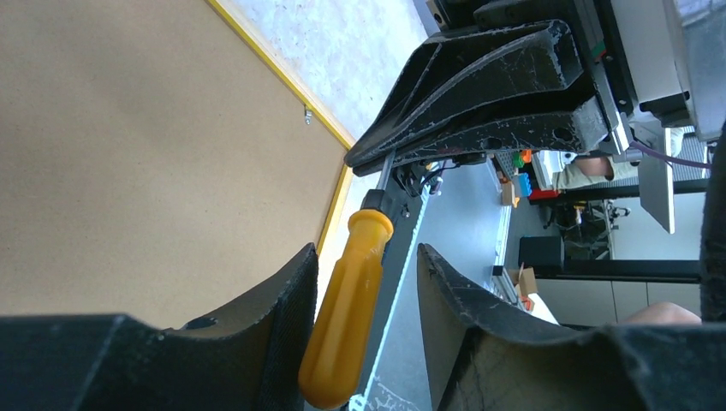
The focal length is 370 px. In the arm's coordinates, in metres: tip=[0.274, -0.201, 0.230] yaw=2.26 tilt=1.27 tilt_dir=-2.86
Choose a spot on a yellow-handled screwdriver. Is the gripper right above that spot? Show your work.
Yellow-handled screwdriver: at (329, 376)
Where the gripper would land: (146, 265)
Error right in the image ≈ -0.046 m (as if seen from straight overhead; perspective puts the point's pixel right of the landing spot)
Error up in the image ≈ -0.035 m
Image right, in the arm's axes = (cos(yaw), sin(yaw)) = (cos(2.26), sin(2.26)) = (-0.636, 0.772)
Image up, in the arm's axes = (-sin(yaw), cos(yaw)) = (-0.772, -0.636)
Move = error right * image right + error up * image up = -0.046 * (-0.636, 0.772) + (-0.035) * (-0.772, -0.636) = (0.056, -0.013) m
Target = tip + move = (0.274, -0.201) + (0.056, -0.013) = (0.330, -0.214) m
Distance to move = sqrt(0.056^2 + (-0.013)^2) = 0.057 m
Lined up (within 0.02 m)? 0.057 >= 0.02, so no
